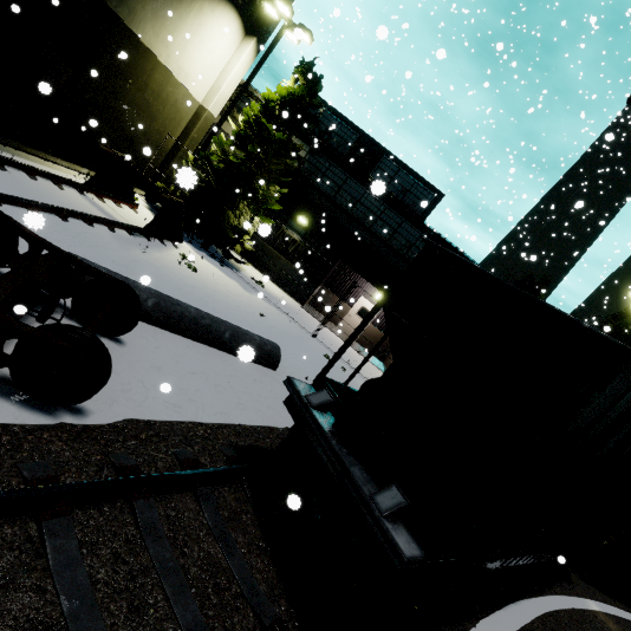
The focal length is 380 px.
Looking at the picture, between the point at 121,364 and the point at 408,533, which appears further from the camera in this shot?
the point at 121,364

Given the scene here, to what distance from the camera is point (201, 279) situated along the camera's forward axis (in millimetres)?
12979

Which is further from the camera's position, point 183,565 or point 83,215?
point 83,215

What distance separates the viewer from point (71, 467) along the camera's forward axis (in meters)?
3.86

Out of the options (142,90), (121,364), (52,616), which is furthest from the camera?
(142,90)

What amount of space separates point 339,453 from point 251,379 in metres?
4.55

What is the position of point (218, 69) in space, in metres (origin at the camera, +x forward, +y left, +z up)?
(17.35, 4.47, 11.24)

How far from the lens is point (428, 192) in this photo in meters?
23.5

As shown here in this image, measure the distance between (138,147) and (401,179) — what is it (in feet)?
48.7

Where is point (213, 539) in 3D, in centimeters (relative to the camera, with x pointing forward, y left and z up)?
(429, 117, -256)

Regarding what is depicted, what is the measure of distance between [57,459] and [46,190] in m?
8.90

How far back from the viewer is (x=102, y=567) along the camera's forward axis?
3.28 meters

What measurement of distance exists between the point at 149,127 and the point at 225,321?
11.7 metres

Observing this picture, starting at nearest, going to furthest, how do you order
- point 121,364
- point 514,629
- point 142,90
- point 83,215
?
point 121,364, point 514,629, point 83,215, point 142,90

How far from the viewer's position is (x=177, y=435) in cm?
544

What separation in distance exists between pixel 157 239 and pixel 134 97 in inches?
238

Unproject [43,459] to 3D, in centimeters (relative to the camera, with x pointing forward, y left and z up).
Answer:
(376, 272, -144)

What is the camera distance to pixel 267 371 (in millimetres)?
9953

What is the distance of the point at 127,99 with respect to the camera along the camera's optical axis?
14.3m

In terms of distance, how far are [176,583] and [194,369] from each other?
4318 millimetres

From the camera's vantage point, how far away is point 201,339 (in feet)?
28.3

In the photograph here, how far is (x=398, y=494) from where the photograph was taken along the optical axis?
4227 mm

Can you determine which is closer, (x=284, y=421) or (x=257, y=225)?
(x=284, y=421)
